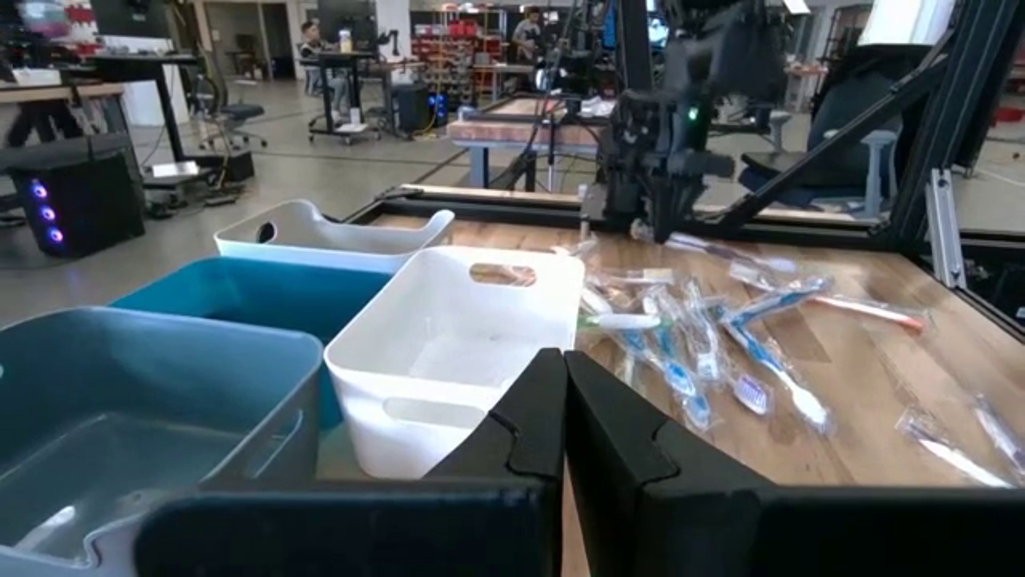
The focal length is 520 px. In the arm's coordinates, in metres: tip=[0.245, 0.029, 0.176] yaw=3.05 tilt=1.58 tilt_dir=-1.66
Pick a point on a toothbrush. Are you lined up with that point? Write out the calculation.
Toothbrush: pixel (812, 409)
Going straight down, the gripper lands: below the picture
Offset right in the picture ~ 0.200 m
Offset up in the picture ~ 0.218 m
Picture right, in the arm's axes = (cos(yaw), sin(yaw)) = (cos(3.05), sin(3.05)) = (-0.996, 0.091)
Picture up, in the arm's axes = (-sin(yaw), cos(yaw)) = (-0.091, -0.996)
Move = offset right * picture right + offset up * picture up = 0.200 * (-0.996, 0.091) + 0.218 * (-0.091, -0.996) = (-0.219, -0.199) m
New position = tip + move = (0.245, 0.029) + (-0.219, -0.199) = (0.026, -0.170) m
Distance to move = sqrt((-0.219)**2 + (-0.199)**2) = 0.296 m
Lined up (within 0.02 m)? 0.296 >= 0.02, so no
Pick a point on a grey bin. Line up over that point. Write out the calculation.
Grey bin: pixel (157, 403)
Going straight down, the gripper lands: below the picture
Offset right in the picture ~ -0.252 m
Offset up in the picture ~ 0.206 m
Picture right, in the arm's axes = (cos(yaw), sin(yaw)) = (cos(3.05), sin(3.05)) = (-0.996, 0.091)
Picture up, in the arm's axes = (-sin(yaw), cos(yaw)) = (-0.091, -0.996)
Move = offset right * picture right + offset up * picture up = -0.252 * (-0.996, 0.091) + 0.206 * (-0.091, -0.996) = (0.232, -0.228) m
New position = tip + move = (0.245, 0.029) + (0.232, -0.228) = (0.477, -0.199) m
Distance to move = sqrt(0.232**2 + (-0.228)**2) = 0.325 m
Already lined up (within 0.02 m)? 0.325 >= 0.02, so no
